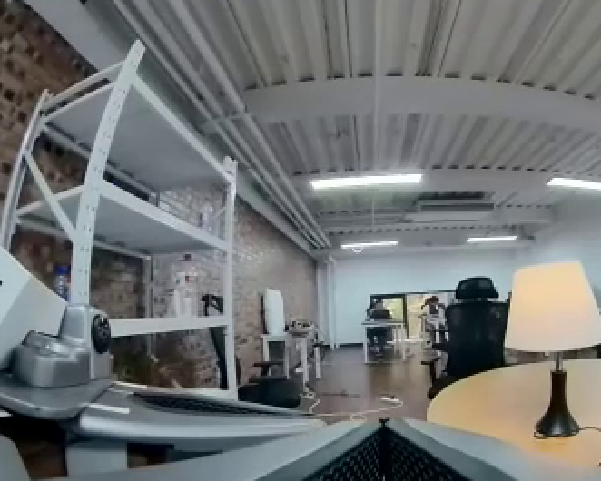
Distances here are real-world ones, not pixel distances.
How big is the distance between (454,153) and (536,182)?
5.061 ft

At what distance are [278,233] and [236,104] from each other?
2.717 meters

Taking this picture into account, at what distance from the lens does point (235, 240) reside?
320.7 cm

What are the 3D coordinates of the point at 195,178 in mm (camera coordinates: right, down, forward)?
(-672, -393, 1791)

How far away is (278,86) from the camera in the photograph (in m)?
2.439

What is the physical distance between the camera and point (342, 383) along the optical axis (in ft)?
11.009

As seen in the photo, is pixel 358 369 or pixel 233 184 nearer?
pixel 233 184

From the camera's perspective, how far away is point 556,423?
1.001ft

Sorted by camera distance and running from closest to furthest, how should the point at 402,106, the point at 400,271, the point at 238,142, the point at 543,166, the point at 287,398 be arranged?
the point at 287,398 < the point at 402,106 < the point at 238,142 < the point at 543,166 < the point at 400,271

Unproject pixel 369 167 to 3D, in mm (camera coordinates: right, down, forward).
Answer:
(960, -1078, 3895)

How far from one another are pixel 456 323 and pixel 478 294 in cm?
28.4

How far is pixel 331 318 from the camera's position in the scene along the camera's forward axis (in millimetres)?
5296

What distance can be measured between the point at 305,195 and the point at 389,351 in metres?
3.361

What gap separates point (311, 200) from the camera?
16.299 ft

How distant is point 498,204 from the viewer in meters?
4.232

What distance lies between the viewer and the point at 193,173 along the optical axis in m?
1.710

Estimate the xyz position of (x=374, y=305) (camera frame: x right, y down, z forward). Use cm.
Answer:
(140.1, 125.2, 501.9)

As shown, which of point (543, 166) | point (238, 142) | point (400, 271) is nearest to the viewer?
point (238, 142)

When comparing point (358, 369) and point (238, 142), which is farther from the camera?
point (358, 369)

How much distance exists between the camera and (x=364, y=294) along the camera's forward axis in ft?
16.802

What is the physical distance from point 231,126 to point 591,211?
5.611m

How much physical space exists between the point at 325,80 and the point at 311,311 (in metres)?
4.636
